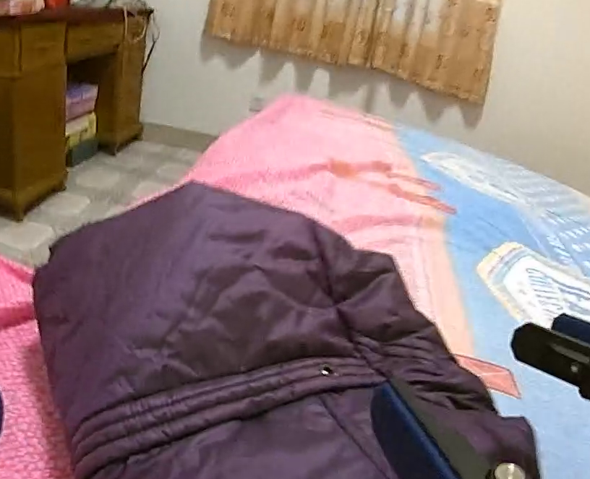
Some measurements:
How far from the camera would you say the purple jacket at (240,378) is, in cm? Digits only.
19.1

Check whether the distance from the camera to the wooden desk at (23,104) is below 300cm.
yes

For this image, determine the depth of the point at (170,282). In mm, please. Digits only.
216

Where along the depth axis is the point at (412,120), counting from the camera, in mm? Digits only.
2184

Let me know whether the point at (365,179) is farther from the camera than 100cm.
no

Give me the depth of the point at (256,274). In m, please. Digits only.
0.224

